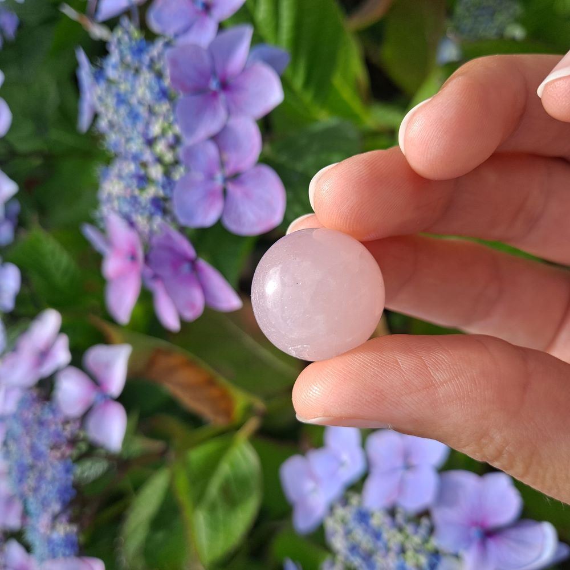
When you look at this photo, can you tell me which of the two, the rose quartz sphere at (317, 294) or the hydrangea flower at (42, 474), is positioned farther away from the camera that took it?

The hydrangea flower

The green leaf at (219, 493) and the surface at (540, 281): which of them is farther from the lens?

The green leaf at (219, 493)

how far away is the hydrangea flower at (42, 474) from the surface at (540, 281)
A rough figure will do. Say it as you would aloud.

Fifteen centimetres

Of the surface at (154, 56) and the surface at (105, 468), which lies nearer to the camera?

The surface at (154, 56)

I'd like the distance from the camera to the surface at (444, 155). A rough figure will do. Say it as you would aloud.

Eighteen centimetres

How far into the scene is the purple hydrangea petal at (85, 92), counting from the camera? A rough figure will do. Say it as you would aloud.

Twenty-four centimetres

What's the as-the-crow-flies distance from the green leaf at (219, 493) to the rose quartz sphere at (317, 294)? A rough figure will do. Say it as you would aloud.

Ten centimetres

